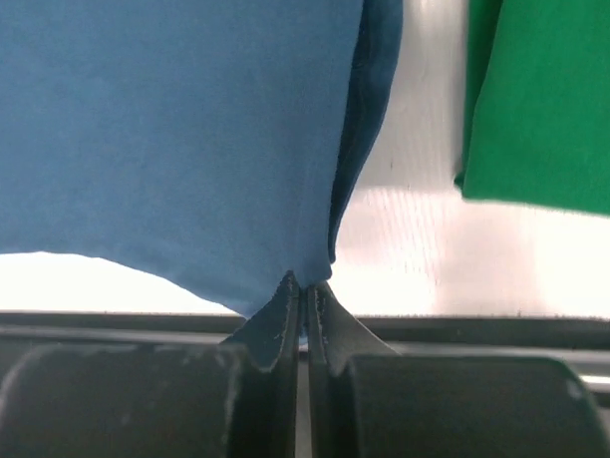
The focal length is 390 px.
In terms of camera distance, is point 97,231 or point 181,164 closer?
point 181,164

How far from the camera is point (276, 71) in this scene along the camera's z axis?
0.167 metres

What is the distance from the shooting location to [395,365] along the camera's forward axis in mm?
34

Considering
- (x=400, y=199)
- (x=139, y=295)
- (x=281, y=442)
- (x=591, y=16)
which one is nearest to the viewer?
(x=281, y=442)

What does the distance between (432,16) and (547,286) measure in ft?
0.457

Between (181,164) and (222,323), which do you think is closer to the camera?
(181,164)

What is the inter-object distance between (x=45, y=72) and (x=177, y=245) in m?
0.117

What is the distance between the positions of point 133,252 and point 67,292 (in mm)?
98

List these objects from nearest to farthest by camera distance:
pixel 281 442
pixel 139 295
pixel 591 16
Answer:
pixel 281 442 → pixel 591 16 → pixel 139 295

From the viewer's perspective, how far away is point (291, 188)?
19.6 cm

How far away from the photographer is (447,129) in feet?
0.546

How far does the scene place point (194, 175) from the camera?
0.212m

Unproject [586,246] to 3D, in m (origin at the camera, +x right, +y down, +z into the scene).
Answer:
(0.130, 0.008, 0.177)

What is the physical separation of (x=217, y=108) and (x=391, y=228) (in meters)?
0.104

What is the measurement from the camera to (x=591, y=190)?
13.8 centimetres

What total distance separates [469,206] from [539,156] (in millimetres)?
48

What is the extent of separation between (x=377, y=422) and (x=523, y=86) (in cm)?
13.4

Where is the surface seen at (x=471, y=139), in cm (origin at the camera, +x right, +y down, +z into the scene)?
(6.3, -3.4, 14.7)

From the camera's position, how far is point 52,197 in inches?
10.15

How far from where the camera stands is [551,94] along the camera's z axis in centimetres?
12.7

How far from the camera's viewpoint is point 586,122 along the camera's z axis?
12.7cm

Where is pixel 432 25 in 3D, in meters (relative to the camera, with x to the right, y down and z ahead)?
(0.049, -0.078, 0.149)

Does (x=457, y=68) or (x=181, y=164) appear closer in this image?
(x=457, y=68)
